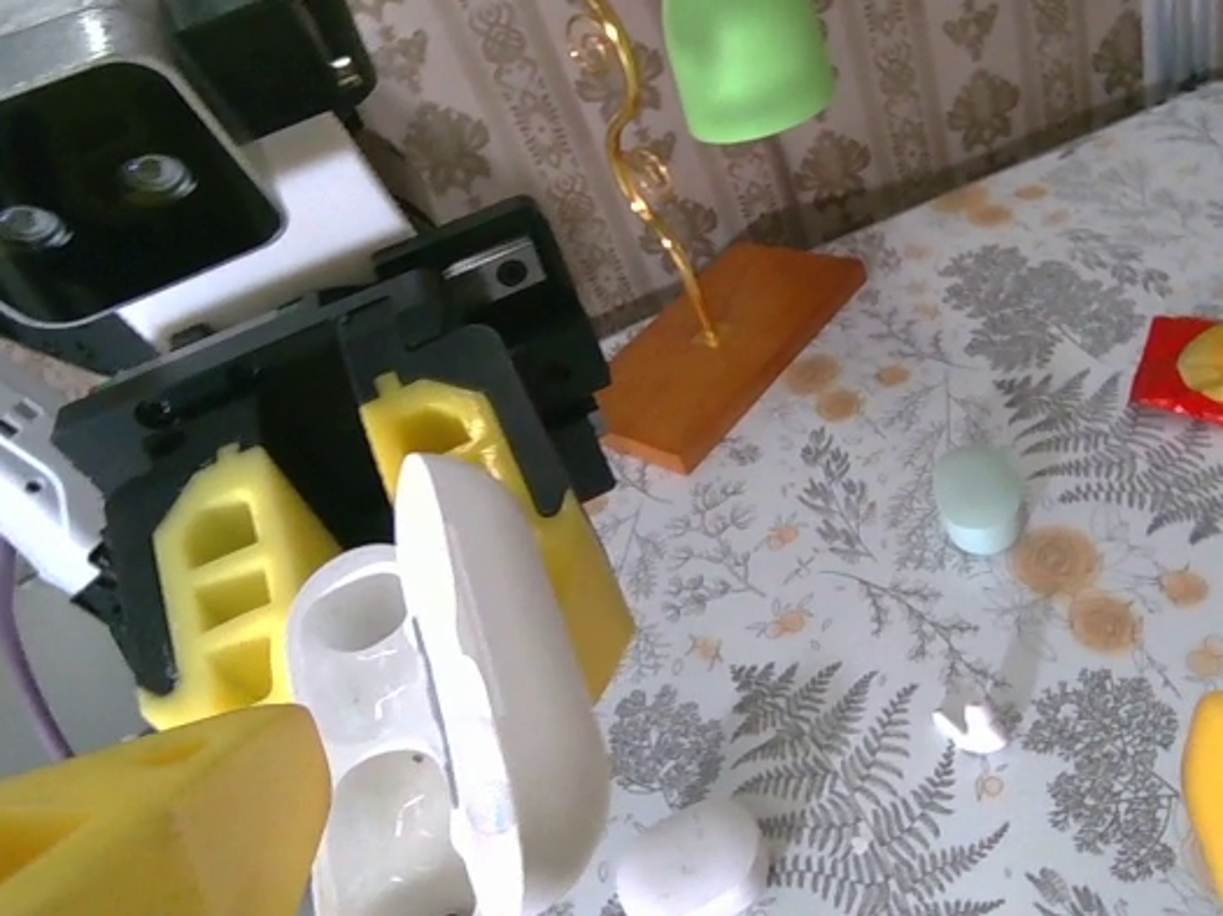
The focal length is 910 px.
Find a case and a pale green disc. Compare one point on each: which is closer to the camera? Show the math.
Case: at (378, 772), depth ≈ 10.9 cm
Pale green disc: at (979, 499), depth ≈ 44.0 cm
Comparison: 10.9 < 44.0
Closer: case
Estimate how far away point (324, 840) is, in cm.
10.4
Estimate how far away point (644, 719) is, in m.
0.433
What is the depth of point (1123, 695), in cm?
37.3
